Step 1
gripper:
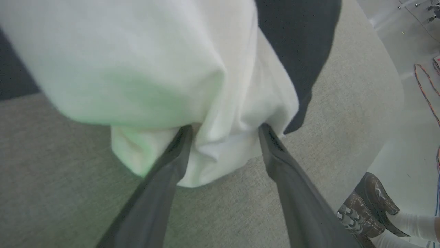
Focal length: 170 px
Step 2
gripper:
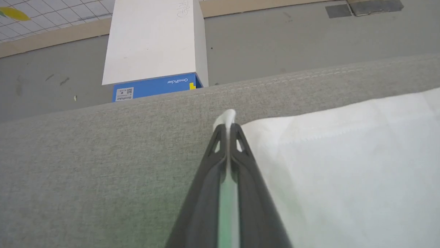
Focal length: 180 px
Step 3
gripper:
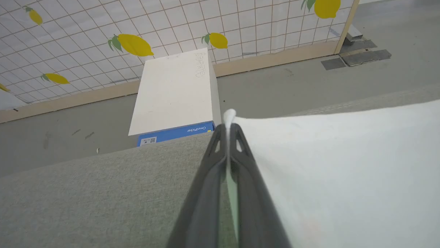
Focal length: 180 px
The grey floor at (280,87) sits 23.5 in from the camera.
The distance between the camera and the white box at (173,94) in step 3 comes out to 19.0 in.
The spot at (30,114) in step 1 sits 3.5 in from the camera.
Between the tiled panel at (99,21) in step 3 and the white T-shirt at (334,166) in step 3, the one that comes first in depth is the white T-shirt.
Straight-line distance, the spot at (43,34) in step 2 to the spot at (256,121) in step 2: 31.7 in.
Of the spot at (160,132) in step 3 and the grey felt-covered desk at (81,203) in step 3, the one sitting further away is the spot at (160,132) in step 3.
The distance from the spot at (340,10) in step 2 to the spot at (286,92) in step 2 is 23.1 in.
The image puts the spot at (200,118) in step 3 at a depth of 16.7 in.
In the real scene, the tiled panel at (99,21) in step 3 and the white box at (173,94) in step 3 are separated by 10.9 in, point to point.
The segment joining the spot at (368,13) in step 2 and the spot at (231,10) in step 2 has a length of 16.1 in.
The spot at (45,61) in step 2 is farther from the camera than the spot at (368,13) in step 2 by 4.5 in.
